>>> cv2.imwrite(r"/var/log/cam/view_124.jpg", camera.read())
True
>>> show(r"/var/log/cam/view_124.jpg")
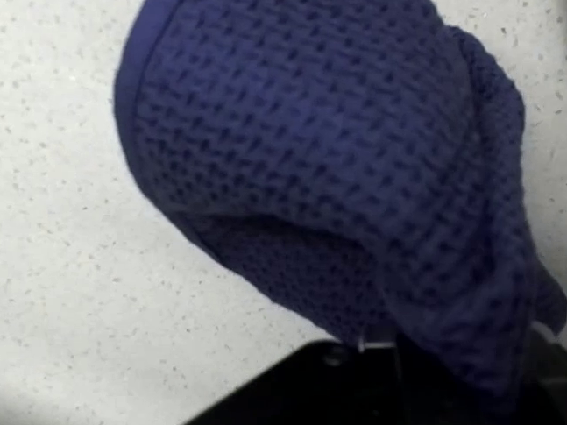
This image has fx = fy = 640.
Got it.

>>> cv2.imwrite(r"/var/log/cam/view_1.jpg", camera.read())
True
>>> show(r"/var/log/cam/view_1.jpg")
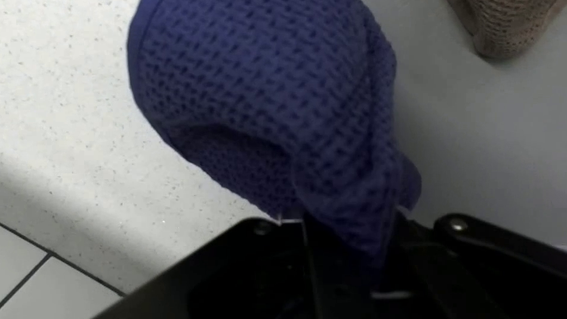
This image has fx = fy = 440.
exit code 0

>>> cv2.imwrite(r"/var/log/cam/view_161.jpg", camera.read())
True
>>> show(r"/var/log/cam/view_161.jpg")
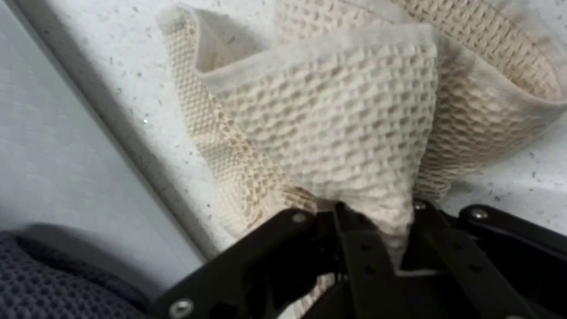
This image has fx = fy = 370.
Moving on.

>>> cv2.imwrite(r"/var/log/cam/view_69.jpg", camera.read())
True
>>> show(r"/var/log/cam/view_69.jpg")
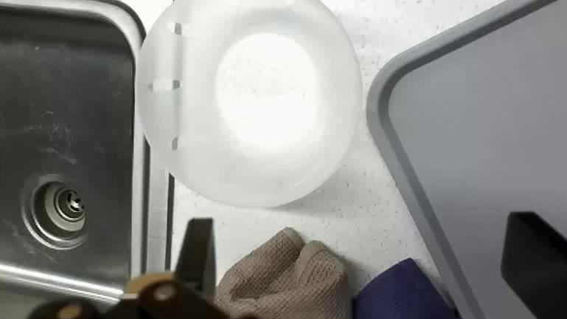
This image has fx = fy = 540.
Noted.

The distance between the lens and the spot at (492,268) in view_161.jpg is 3.4 inches.
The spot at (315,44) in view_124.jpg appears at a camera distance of 4.6 inches.
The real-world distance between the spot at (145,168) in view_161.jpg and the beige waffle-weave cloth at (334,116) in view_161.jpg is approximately 4.9 inches.
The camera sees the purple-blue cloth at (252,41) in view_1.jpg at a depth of 4.4 inches.
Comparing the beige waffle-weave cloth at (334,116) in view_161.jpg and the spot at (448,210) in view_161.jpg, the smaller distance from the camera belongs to the beige waffle-weave cloth at (334,116) in view_161.jpg.
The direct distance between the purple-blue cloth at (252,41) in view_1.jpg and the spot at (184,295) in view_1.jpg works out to 2.5 inches.
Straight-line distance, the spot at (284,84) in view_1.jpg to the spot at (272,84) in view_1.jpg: 0.1 inches.
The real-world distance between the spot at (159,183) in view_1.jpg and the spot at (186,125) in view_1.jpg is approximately 10.6 inches.
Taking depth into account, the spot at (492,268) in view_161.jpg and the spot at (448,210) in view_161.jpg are 4.3 inches apart.
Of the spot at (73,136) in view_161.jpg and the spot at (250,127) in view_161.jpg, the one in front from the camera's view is the spot at (250,127) in view_161.jpg.
